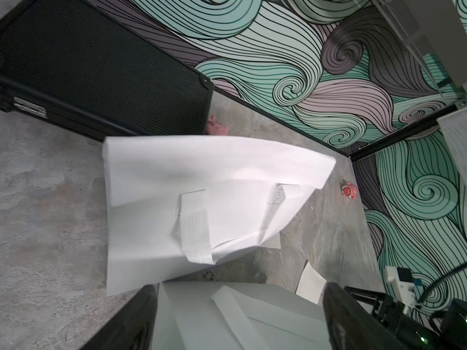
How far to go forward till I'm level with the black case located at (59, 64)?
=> approximately 25.5 centimeters
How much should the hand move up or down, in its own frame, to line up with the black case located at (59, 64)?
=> 9.7 centimeters up
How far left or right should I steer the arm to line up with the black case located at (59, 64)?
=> 25.6 centimeters left
